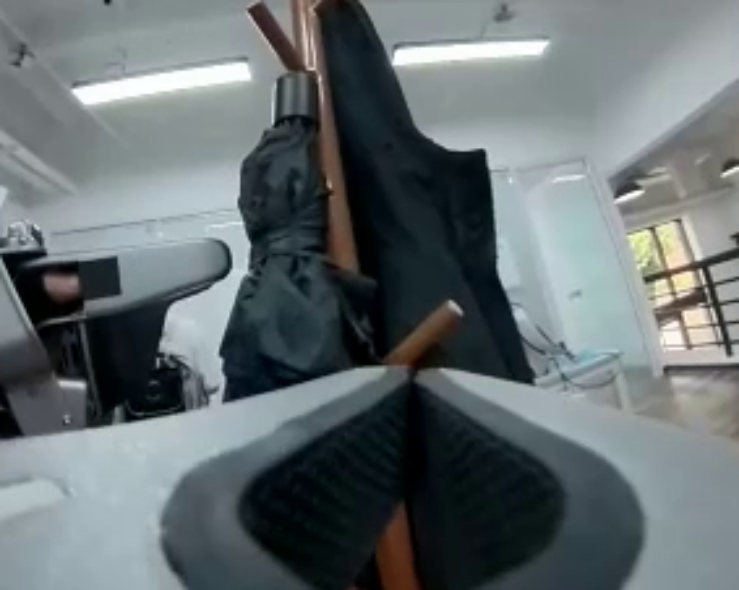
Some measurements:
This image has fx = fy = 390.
The umbrella @ (x=272, y=259) — depth?
285 millimetres
Tell me the distance from the viewpoint to the point at (x=455, y=178).
372 millimetres
From the point at (x=364, y=103), how far is the umbrella @ (x=272, y=259)?
222 millimetres
